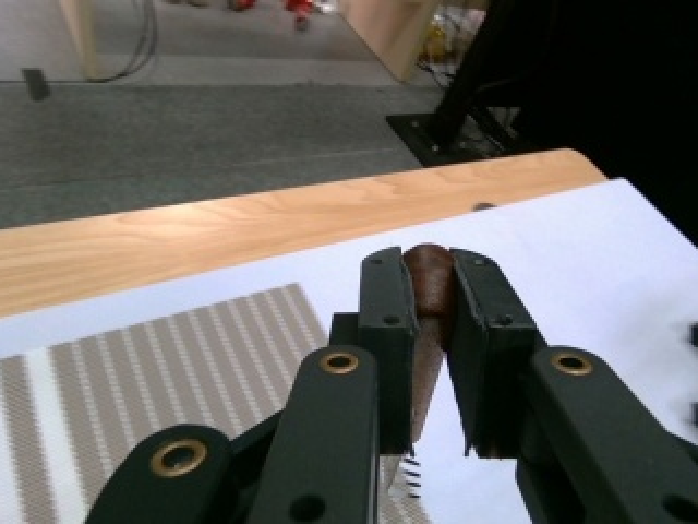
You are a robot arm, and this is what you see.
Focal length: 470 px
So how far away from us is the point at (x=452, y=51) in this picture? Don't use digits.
two hundred twenty-eight centimetres

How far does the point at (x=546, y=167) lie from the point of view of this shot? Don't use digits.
fifty-nine centimetres

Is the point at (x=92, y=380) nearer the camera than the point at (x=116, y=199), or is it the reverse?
the point at (x=92, y=380)

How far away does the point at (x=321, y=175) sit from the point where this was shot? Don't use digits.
one hundred forty-eight centimetres

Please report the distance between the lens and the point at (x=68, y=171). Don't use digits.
one hundred twenty-one centimetres

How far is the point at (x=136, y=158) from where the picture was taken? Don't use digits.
one hundred thirty-one centimetres

